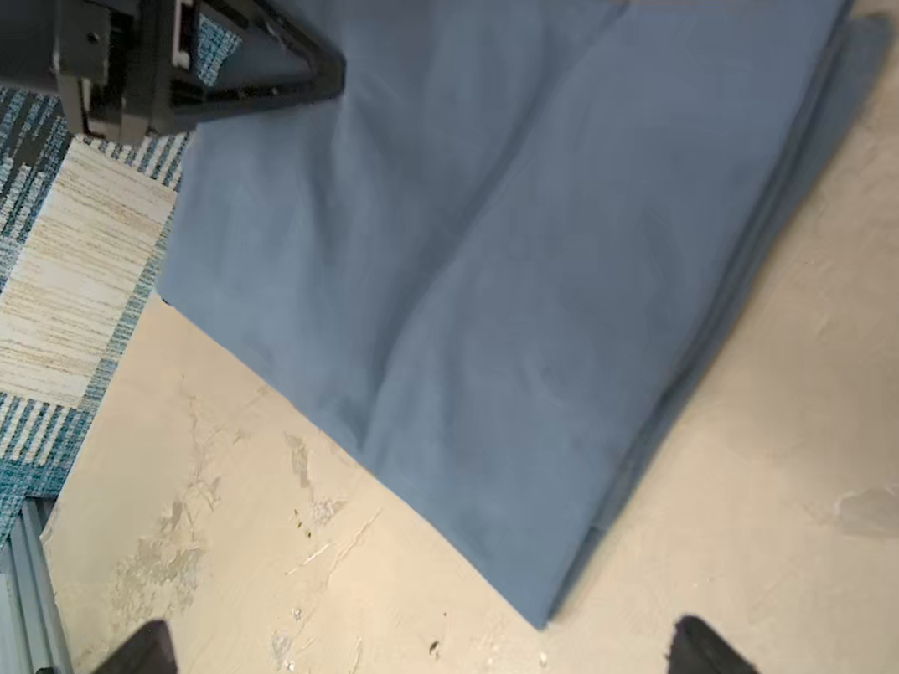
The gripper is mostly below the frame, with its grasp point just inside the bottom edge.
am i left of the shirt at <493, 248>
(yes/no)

yes

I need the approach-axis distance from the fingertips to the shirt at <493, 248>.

about 6.7 inches

